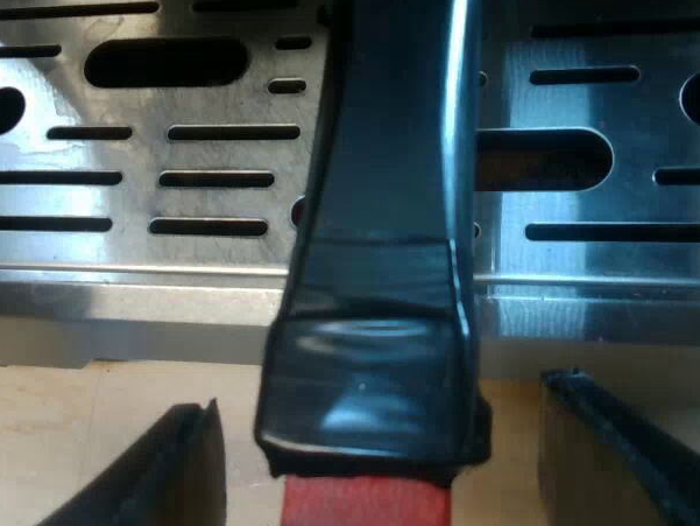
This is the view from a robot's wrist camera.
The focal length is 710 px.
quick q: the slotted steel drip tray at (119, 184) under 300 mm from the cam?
Yep
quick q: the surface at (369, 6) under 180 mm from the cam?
Yep
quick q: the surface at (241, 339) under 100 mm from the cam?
Nope
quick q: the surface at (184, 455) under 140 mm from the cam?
Yep
